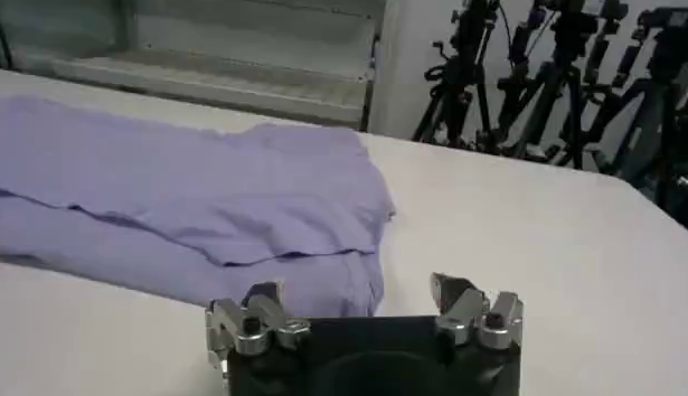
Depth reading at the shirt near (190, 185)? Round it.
40 cm
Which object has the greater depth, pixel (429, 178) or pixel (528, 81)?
pixel (528, 81)
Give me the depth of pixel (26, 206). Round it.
33 cm
